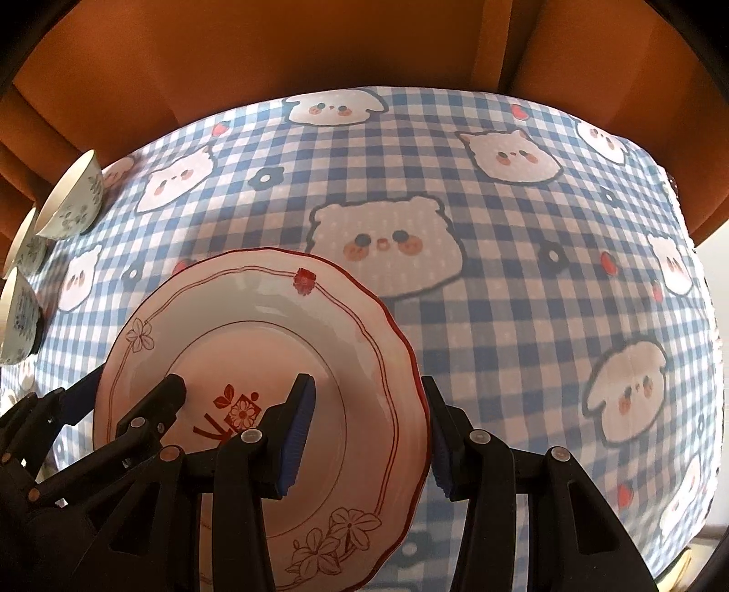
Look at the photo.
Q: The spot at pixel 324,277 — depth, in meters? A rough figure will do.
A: 0.13 meters
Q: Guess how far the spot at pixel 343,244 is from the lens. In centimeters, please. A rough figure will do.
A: 18 centimeters
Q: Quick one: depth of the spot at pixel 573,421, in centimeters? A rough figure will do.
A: 13 centimeters
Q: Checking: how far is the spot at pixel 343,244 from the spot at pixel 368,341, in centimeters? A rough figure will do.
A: 9 centimeters
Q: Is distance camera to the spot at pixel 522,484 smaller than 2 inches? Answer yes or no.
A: no
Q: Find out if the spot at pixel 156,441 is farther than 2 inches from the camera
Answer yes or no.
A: yes
